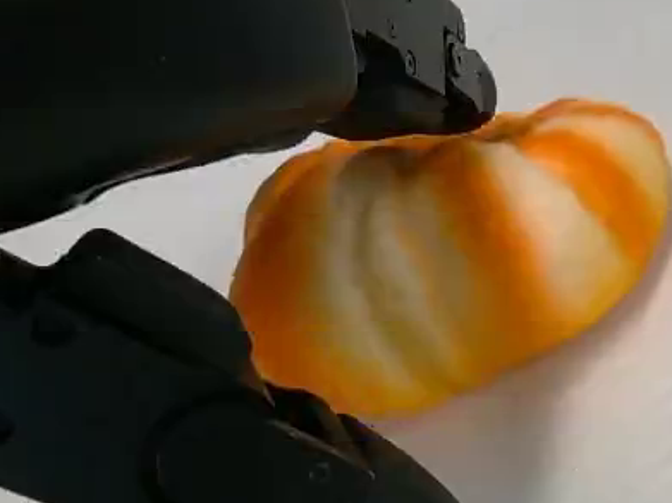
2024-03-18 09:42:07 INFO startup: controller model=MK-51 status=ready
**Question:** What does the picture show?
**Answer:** It shows a black gripper at a striped, bread-like object on a pale surface.

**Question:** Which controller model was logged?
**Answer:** The logged controller model is MK-51.

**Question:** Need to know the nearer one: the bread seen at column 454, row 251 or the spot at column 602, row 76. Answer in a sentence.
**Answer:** Weighing the bread seen at column 454, row 251 against the spot at column 602, row 76 for camera distance, the nearer is the bread seen at column 454, row 251.

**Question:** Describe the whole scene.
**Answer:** A rounded orange and cream striped object that looks like a bread roll sits on a plain white surface. Two black gripper jaws reach in from the left, one above and one below. Nothing else is clearly visible.

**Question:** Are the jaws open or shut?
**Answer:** Open

